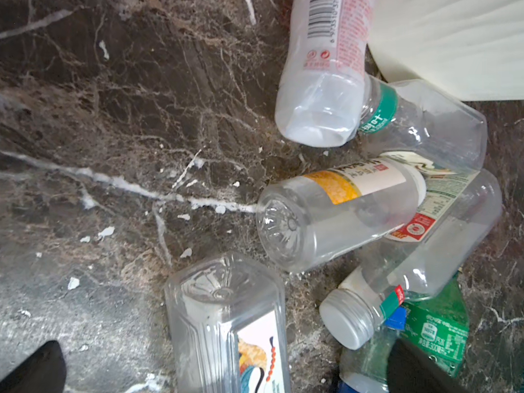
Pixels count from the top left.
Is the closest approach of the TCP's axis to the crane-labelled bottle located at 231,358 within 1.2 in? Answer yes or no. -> no
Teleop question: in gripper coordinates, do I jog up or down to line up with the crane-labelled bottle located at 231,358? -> down
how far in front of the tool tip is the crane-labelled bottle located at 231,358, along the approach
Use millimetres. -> ~46 mm
